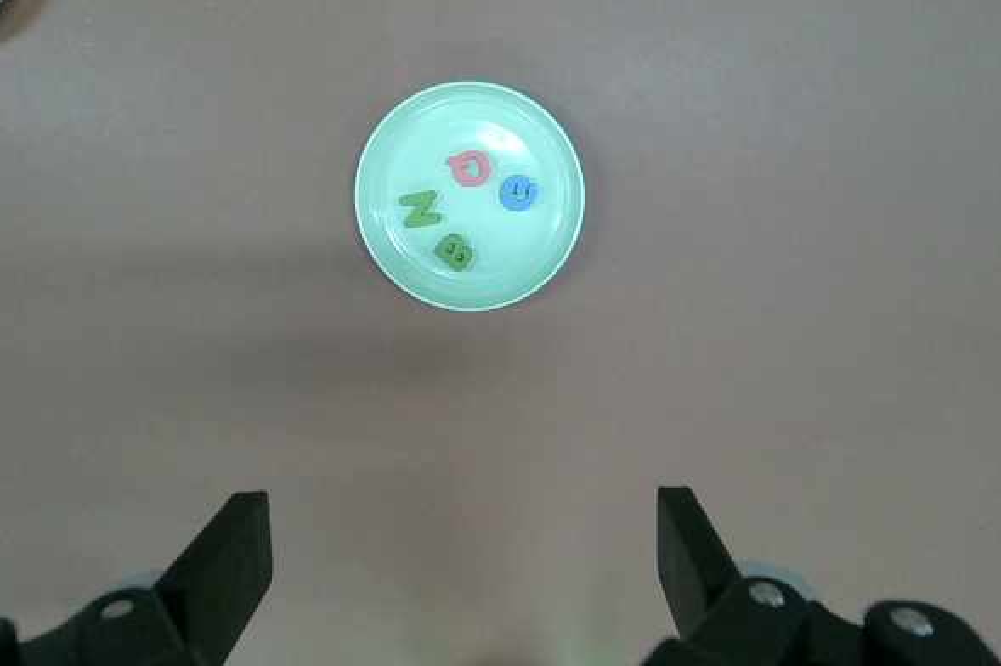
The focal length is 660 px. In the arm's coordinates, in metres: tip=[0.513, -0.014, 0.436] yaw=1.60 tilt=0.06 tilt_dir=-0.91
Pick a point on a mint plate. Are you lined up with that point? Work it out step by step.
Mint plate: at (527, 264)
Spot straight below the gripper: (513, 254)
Offset right in the picture ≈ 0.013 m
Offset up in the picture ≈ -0.007 m
Picture right, in the arm's axes = (cos(yaw), sin(yaw)) = (cos(1.60), sin(1.60)) = (-0.029, 1.000)
Picture up, in the arm's axes = (-sin(yaw), cos(yaw)) = (-1.000, -0.029)
Move = offset right × picture right + offset up × picture up = 0.013 × (-0.029, 1.000) + (-0.007) × (-1.000, -0.029) = (0.007, 0.013) m
Target = tip + move = (0.513, -0.014) + (0.007, 0.013) = (0.520, -0.001) m
Length of the move = √(0.007² + 0.013²) = 0.015 m
Lined up (within 0.02 m)? 0.015 < 0.02, so yes
